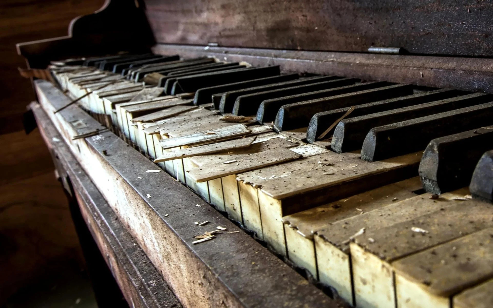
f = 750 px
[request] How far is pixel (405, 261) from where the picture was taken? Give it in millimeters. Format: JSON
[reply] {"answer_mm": 197}
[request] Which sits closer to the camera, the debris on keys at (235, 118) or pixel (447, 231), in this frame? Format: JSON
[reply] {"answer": "pixel (447, 231)"}
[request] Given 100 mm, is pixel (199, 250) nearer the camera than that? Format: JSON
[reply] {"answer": false}
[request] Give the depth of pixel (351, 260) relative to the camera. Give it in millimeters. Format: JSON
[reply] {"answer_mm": 209}
